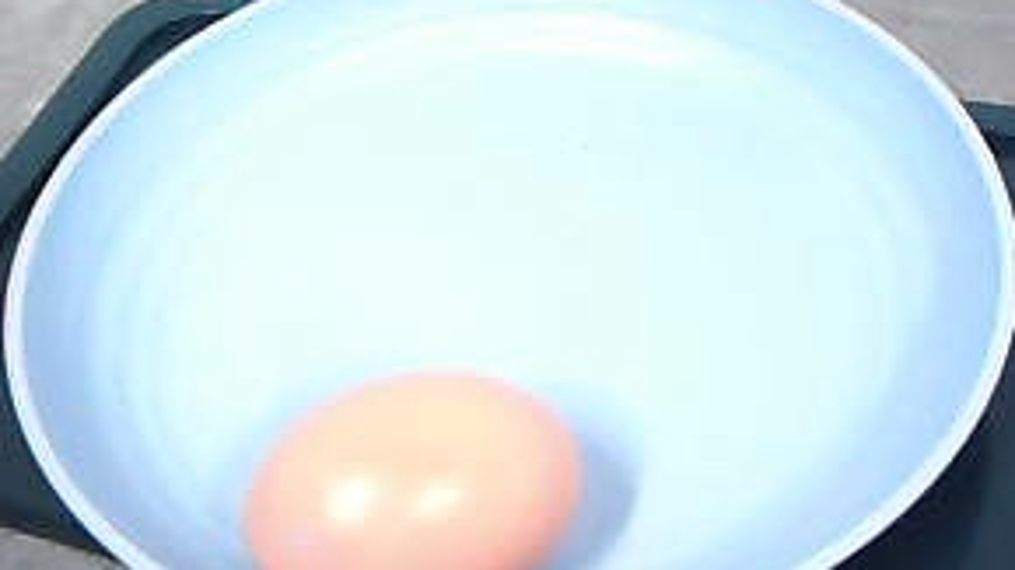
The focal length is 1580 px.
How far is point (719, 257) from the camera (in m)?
0.336
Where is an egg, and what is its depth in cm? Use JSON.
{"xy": [414, 494], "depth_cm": 26.1}
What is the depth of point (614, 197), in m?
0.351
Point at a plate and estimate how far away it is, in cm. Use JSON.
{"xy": [635, 180], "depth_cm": 35.3}
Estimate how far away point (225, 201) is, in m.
0.359
